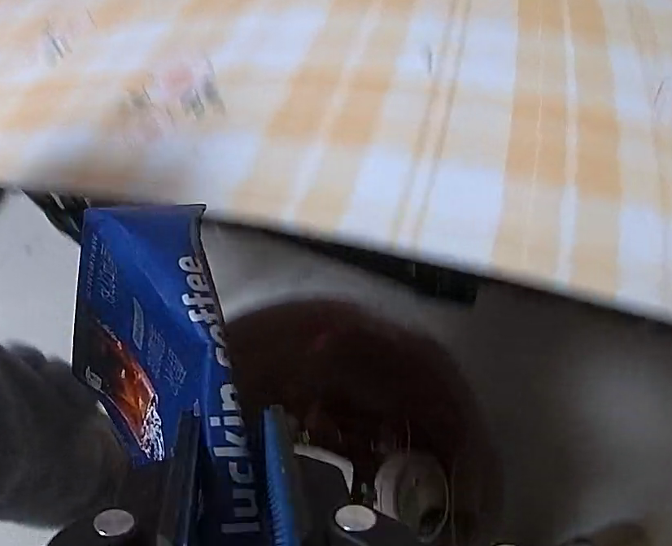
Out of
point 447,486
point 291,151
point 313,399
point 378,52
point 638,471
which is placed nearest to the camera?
point 291,151

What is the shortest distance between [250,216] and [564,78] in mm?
160

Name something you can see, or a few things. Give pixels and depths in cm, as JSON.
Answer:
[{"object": "bin", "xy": [358, 351], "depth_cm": 38.4}, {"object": "blue luckin coffee box", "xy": [146, 303], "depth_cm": 12.4}]

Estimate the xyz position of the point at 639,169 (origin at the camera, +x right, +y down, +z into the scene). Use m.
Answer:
(0.128, -0.043, 0.178)

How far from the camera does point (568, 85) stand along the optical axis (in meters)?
0.205

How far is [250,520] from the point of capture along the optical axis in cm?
9.8

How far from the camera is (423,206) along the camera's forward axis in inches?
7.37

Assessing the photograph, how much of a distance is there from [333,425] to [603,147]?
34.0cm

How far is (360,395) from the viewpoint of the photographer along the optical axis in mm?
451

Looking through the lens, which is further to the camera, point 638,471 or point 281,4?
point 638,471

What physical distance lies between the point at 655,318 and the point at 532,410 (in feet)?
1.657

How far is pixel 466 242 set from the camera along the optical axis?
177mm

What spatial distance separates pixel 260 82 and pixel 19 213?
0.995m

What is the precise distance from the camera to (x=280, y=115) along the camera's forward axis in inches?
8.87

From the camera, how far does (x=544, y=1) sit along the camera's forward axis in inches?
9.33

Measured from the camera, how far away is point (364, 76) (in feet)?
0.746

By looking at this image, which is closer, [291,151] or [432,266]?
[432,266]

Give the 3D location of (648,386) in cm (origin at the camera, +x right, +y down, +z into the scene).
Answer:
(44.1, 14.3, 58.3)
